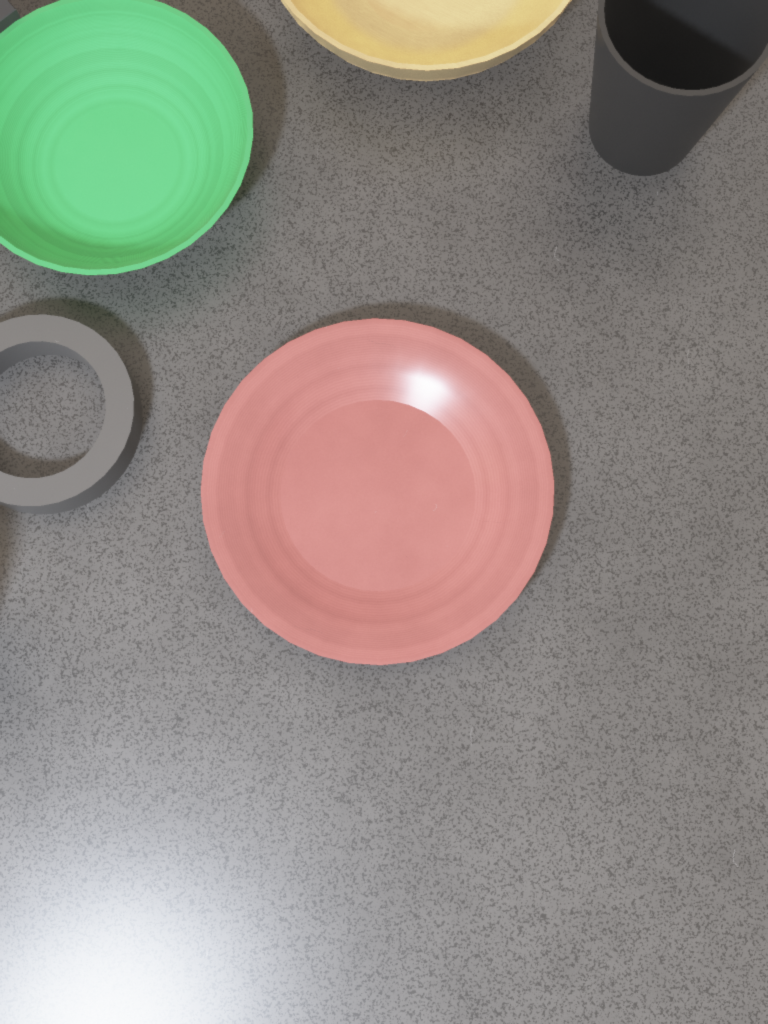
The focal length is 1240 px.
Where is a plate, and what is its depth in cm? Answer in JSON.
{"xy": [377, 491], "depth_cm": 67.7}
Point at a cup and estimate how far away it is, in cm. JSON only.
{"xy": [672, 57], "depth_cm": 69.9}
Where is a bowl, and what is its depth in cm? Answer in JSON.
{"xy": [116, 134], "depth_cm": 71.6}
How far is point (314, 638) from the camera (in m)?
0.65
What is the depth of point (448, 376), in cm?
67.8
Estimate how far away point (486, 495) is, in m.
0.67
